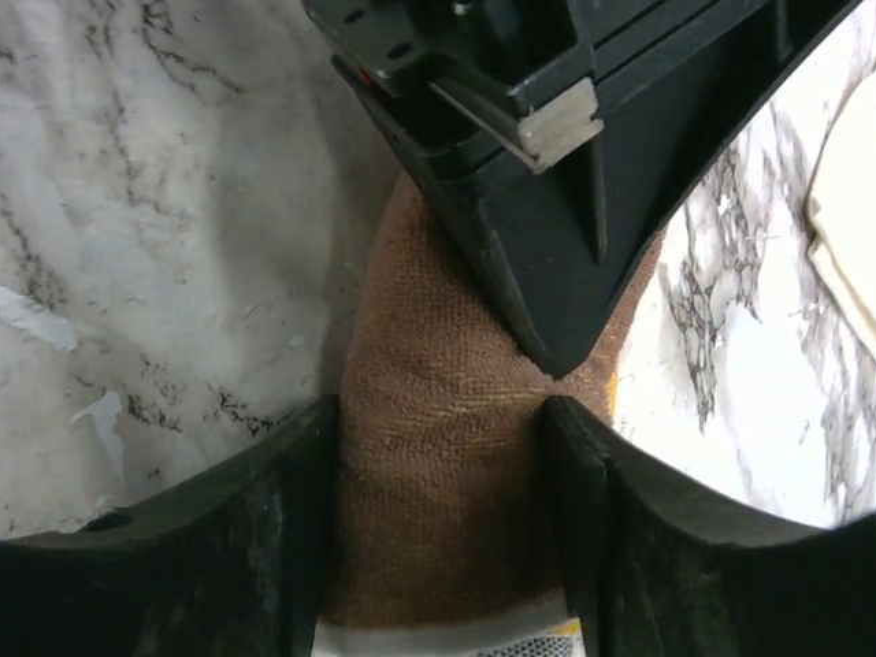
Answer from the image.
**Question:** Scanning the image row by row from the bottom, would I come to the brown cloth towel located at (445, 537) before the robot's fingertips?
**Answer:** yes

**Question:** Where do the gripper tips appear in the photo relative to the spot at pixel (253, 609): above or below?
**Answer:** above

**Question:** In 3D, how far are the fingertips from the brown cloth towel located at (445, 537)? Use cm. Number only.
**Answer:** 3.4

